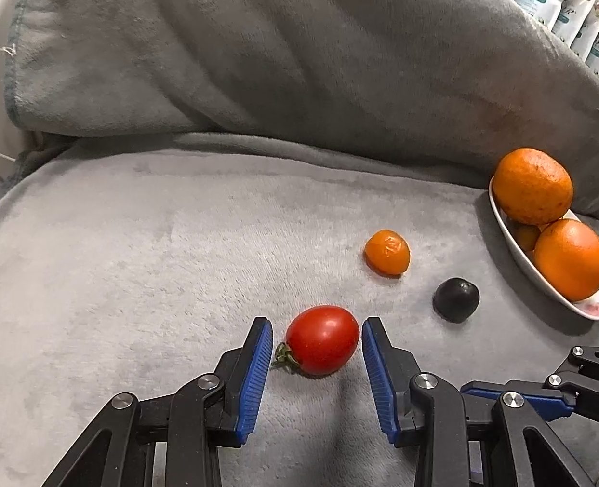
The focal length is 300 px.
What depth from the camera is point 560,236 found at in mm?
160

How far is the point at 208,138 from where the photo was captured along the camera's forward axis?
223mm

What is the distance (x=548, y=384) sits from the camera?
0.09 m

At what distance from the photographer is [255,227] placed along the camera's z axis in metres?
0.18

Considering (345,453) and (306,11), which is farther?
(306,11)

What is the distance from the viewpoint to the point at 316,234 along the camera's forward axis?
0.19 metres

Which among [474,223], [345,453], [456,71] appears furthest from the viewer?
[474,223]

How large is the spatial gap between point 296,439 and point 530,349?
0.550ft

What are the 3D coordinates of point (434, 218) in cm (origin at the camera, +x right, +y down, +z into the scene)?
(10.7, -2.0, 21.8)

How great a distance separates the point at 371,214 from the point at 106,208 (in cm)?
18.6

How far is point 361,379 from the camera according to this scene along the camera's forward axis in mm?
131

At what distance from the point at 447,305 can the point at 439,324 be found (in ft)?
0.04

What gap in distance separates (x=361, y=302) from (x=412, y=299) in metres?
0.03

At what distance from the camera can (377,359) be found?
9.1 centimetres

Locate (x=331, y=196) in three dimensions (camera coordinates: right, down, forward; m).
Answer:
(0.023, -0.034, 0.213)

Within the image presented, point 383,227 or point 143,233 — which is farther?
point 383,227

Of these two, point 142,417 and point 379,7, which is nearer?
point 142,417

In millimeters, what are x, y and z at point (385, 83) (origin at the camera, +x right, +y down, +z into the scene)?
(61, -117, 187)

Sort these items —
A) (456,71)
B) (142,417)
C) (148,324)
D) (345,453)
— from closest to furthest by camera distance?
(142,417) → (345,453) → (148,324) → (456,71)

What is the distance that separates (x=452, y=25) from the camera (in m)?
0.14

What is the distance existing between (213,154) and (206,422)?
0.660ft

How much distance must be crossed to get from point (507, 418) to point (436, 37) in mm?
220

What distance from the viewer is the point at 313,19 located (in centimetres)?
15.2
